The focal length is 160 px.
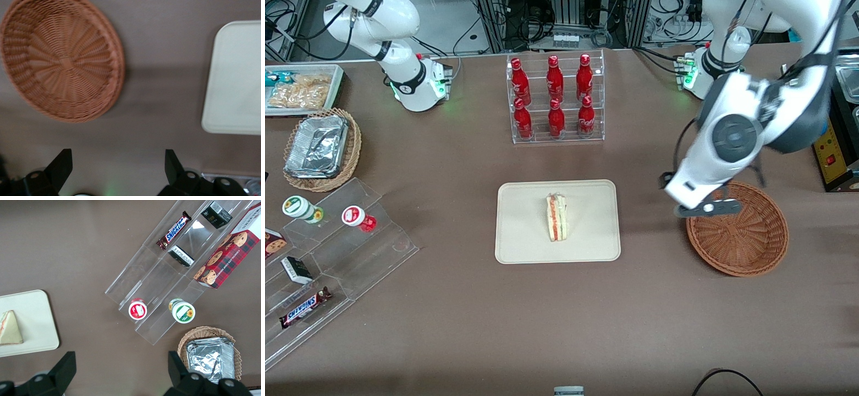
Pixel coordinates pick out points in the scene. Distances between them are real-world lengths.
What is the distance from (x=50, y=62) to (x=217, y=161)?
542 millimetres

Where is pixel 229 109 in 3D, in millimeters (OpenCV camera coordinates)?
(249, 25, 401)

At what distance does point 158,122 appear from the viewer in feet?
1.444

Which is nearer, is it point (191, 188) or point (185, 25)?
point (191, 188)

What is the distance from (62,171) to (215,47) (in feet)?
1.220

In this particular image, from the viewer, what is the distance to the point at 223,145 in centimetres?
44.3

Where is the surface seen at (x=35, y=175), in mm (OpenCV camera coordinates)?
(-63, 50, 103)

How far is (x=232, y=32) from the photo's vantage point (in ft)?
1.098

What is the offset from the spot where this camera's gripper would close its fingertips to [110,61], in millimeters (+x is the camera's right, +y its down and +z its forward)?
(-37, -145, 214)

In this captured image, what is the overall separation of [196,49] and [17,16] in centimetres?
39.4

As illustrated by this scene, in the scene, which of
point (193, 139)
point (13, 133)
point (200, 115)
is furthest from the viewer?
point (13, 133)

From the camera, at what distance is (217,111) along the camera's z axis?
406 millimetres

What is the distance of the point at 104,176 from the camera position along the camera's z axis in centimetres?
54.7

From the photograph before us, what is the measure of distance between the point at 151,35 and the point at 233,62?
7.68 inches

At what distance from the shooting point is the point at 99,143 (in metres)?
0.493

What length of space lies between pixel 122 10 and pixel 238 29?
25.0 cm

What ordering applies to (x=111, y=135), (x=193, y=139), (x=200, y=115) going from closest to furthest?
1. (x=200, y=115)
2. (x=193, y=139)
3. (x=111, y=135)

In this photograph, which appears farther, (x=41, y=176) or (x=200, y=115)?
(x=200, y=115)

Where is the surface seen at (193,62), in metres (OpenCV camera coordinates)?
(0.146, -0.087, 0.369)

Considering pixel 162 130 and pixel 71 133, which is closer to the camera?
pixel 162 130

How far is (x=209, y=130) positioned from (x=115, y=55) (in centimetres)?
31.4

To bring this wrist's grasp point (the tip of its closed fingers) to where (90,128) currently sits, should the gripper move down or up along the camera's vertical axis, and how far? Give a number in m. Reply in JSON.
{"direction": "down", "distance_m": 0.033}

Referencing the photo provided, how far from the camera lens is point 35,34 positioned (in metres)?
0.377

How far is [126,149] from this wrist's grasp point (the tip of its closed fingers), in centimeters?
34.1

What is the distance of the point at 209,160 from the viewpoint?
468 mm

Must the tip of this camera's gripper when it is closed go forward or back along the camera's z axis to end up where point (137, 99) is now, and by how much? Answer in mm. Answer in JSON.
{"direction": "forward", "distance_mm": 257}

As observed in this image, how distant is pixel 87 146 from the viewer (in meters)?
0.504
